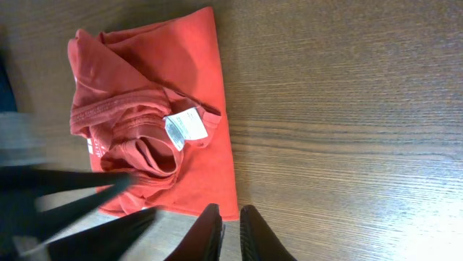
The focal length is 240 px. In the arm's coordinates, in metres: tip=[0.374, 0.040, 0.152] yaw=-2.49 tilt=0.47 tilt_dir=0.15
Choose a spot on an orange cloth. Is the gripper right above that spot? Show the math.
Orange cloth: pixel (147, 69)
Spot straight below the gripper: (294, 134)
Offset right in the picture ≈ -0.173 m
Offset up in the picture ≈ 0.065 m
Picture right, in the arm's axes = (cos(yaw), sin(yaw)) = (cos(-2.49), sin(-2.49)) = (-0.795, -0.606)
Picture up, in the arm's axes = (-sin(yaw), cos(yaw)) = (0.606, -0.795)
Move = offset right × picture right + offset up × picture up = -0.173 × (-0.795, -0.606) + 0.065 × (0.606, -0.795) = (0.177, 0.053) m
Target = tip + move = (0.374, 0.040) + (0.177, 0.053) = (0.551, 0.093) m
Distance to move = √(0.177² + 0.053²) = 0.185 m
Lined up (within 0.02 m)? 0.185 ≥ 0.02, so no
